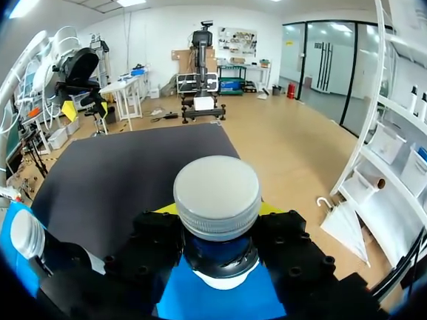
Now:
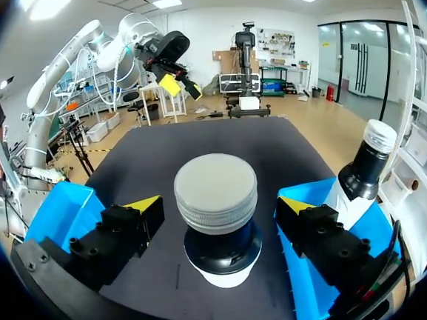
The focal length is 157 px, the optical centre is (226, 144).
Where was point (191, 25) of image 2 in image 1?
[153, 24]
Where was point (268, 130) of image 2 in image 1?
[192, 141]
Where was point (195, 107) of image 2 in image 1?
[152, 108]
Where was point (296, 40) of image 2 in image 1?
[258, 39]
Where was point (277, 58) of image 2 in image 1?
[237, 57]
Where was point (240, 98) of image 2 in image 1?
[195, 99]
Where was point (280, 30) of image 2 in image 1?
[243, 28]
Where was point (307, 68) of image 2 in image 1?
[268, 66]
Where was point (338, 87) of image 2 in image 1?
[299, 85]
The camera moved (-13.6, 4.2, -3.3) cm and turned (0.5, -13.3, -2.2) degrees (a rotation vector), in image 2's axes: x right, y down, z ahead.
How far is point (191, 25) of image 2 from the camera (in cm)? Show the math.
Match in image 1: (153, 24)
Lens distortion: too large to triangulate
Depth ≈ 309.0 cm
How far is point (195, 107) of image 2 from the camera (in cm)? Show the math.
Match in image 1: (152, 108)
Lens distortion: too large to triangulate
Depth ≈ 316.2 cm
